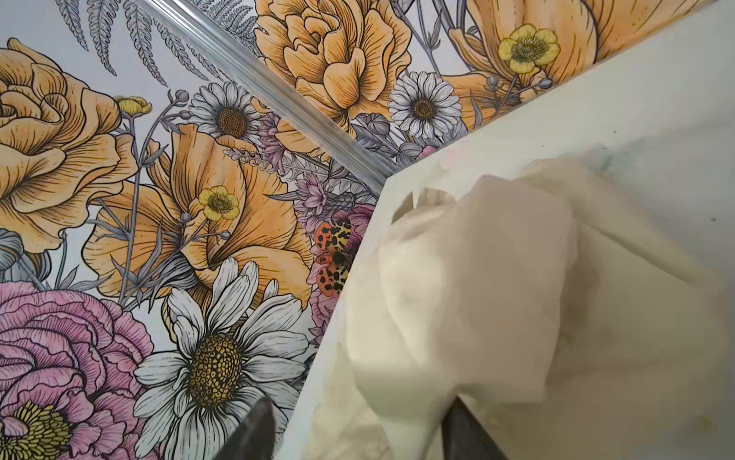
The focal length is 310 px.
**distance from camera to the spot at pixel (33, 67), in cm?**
Estimated at 41.7 cm.

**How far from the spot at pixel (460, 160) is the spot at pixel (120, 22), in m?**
I'd say 0.567 m.

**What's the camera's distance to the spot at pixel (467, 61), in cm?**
The depth is 42.2 cm.

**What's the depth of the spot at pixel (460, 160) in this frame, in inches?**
17.8 in from the camera.

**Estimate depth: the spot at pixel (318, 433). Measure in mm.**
Around 267 mm.

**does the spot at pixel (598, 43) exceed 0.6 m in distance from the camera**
No

